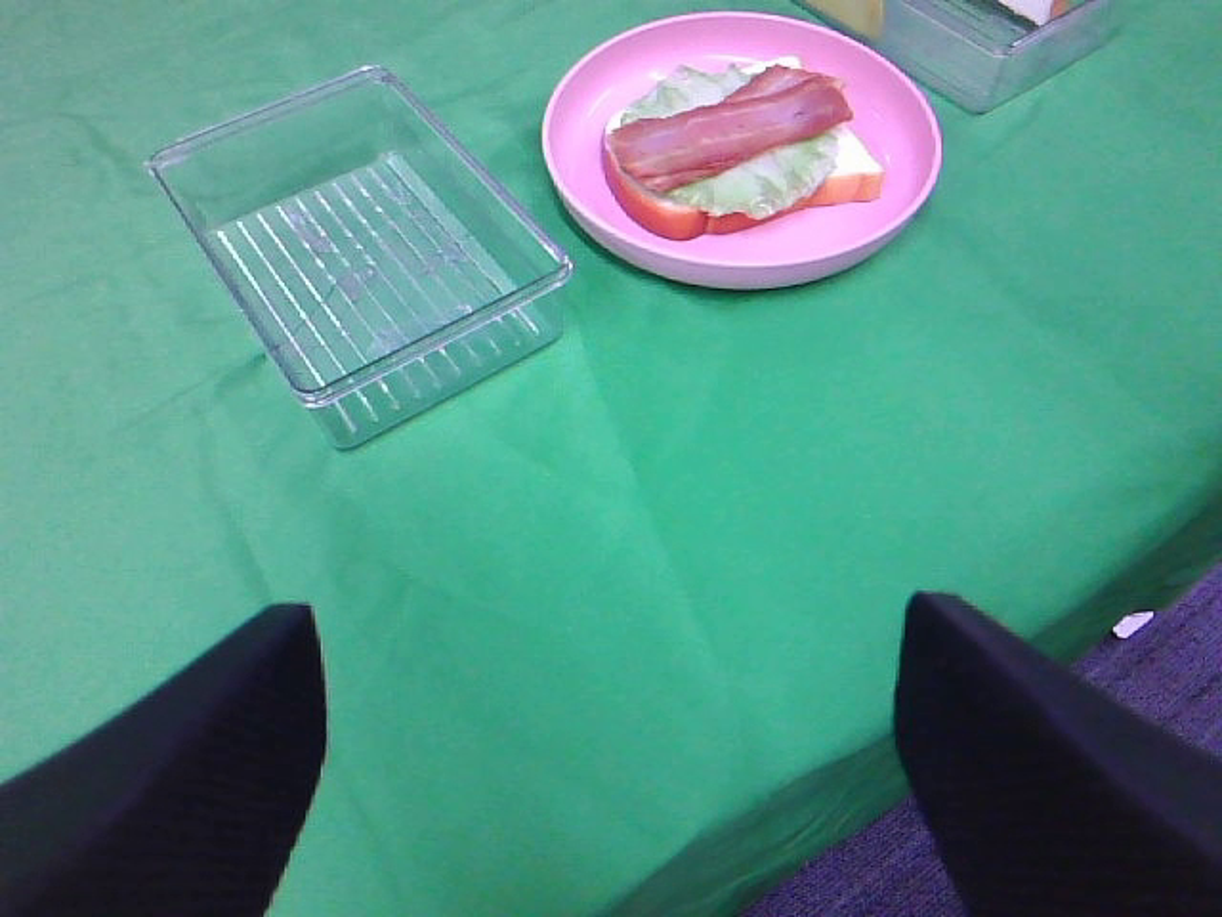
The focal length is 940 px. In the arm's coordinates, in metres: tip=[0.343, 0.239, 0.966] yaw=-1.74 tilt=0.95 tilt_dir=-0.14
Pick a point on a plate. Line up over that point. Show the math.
Plate: pixel (804, 247)
Going straight down, the gripper lands at: (608, 905)
Error right in the image ≈ 0.100 m
Error up in the image ≈ 0.305 m
Image right, in the arm's axes = (cos(yaw), sin(yaw)) = (cos(-1.74), sin(-1.74)) = (-0.168, -0.986)
Image up, in the arm's axes = (-sin(yaw), cos(yaw)) = (0.986, -0.168)
Move = error right * image right + error up * image up = 0.100 * (-0.168, -0.986) + 0.305 * (0.986, -0.168) = (0.284, -0.150) m
Target = tip + move = (0.343, 0.239) + (0.284, -0.150) = (0.627, 0.089) m
Length of the move = sqrt(0.284^2 + (-0.150)^2) = 0.321 m
Already lined up (within 0.02 m)? 0.321 >= 0.02, so no
